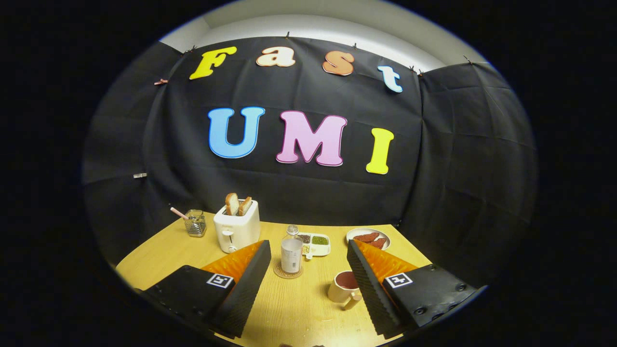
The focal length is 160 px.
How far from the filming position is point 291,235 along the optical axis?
0.359 m

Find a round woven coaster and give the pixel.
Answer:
[288, 273]

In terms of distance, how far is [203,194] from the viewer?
723mm

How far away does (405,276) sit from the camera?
6.3 cm

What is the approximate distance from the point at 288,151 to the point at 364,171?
44.1 centimetres

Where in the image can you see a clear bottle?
(291, 250)

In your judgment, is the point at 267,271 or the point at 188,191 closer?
the point at 267,271

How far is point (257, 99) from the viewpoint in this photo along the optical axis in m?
0.690

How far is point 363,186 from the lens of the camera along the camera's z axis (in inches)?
34.80

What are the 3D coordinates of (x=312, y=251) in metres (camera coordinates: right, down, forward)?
(-0.001, 0.297, 0.516)

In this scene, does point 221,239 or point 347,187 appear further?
point 347,187

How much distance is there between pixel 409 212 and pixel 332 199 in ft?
2.066

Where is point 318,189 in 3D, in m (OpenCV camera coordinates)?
(0.032, 0.059, 0.834)

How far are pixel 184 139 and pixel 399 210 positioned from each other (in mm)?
1469

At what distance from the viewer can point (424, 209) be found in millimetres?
898

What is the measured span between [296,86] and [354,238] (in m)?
0.910

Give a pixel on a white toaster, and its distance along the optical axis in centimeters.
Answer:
(236,229), 40.9 centimeters

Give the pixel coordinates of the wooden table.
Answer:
[294, 313]

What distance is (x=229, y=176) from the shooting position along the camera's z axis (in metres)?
0.739

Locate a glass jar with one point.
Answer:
[195,222]

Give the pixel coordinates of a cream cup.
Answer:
(343,286)

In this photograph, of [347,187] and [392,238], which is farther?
[347,187]

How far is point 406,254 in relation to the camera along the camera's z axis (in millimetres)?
484
